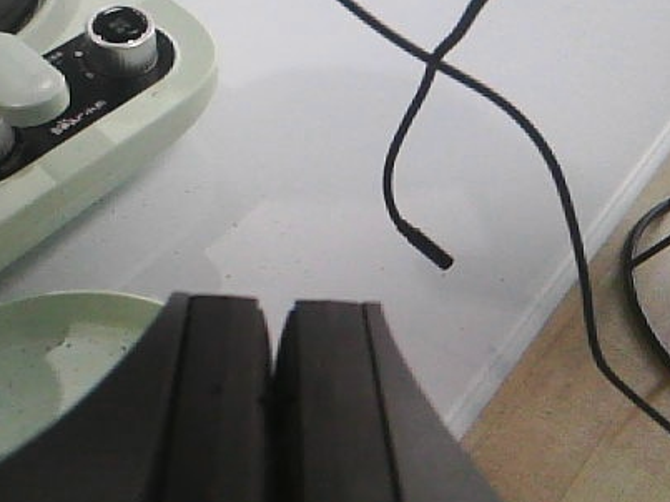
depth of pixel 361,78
About 0.485 m.
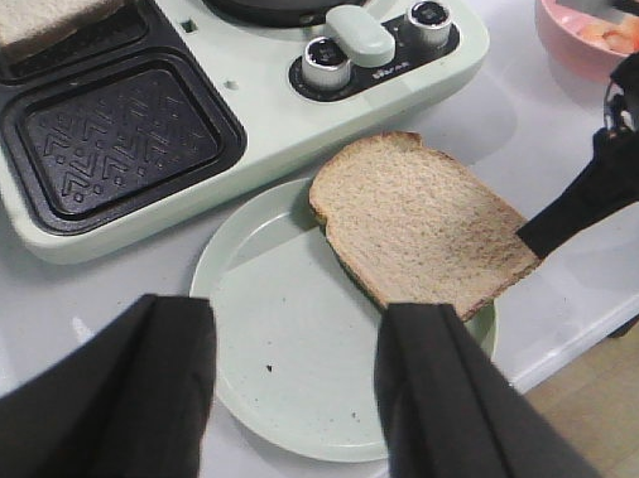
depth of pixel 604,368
About 1.225 m.
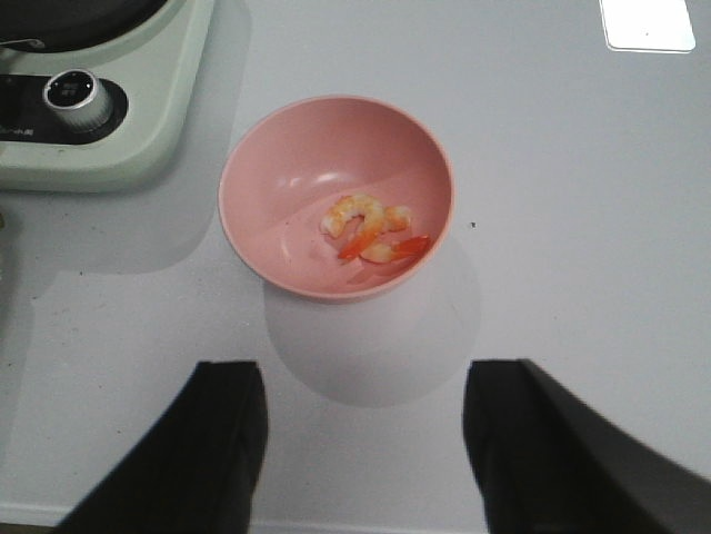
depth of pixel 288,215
About 0.355 m.
